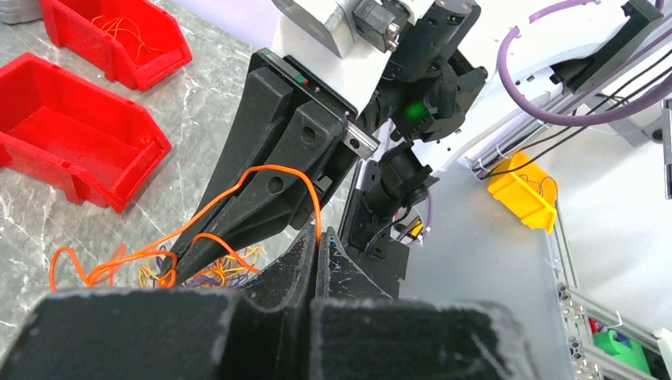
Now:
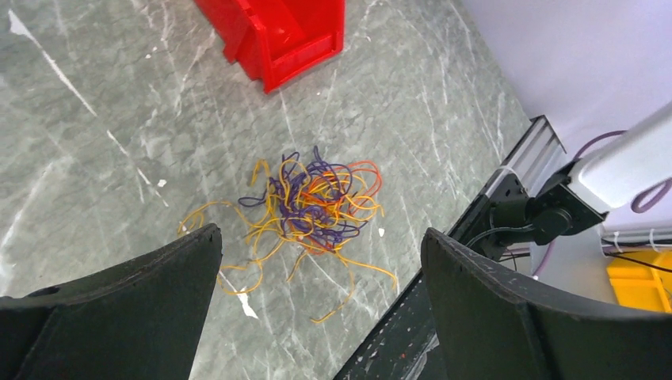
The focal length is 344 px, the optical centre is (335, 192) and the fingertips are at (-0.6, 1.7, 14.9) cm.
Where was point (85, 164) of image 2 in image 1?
out of view
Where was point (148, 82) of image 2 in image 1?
[8, 258]
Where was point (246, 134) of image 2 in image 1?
[121, 252]
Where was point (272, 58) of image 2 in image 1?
[109, 184]
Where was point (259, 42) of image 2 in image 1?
[87, 181]
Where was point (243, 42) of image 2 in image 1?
[76, 185]
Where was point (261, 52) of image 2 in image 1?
[93, 187]
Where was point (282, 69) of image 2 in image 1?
[124, 186]
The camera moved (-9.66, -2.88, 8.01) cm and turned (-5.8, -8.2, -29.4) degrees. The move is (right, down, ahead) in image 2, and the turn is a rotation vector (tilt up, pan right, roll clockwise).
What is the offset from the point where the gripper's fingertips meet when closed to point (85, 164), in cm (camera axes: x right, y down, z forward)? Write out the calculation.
In image 1: out of view, so can't triangulate
Estimated depth ≈ 27.7 cm
Right of the camera ≈ -20.4 cm
Down from the camera ≈ -2.3 cm
Offset = (right, down, depth) − fingertips = (-20.4, -2.3, 27.7) − (-0.6, 1.7, 14.9) = (-19.8, -4.0, 12.8) cm
Would closing now pinch that exact spot? no
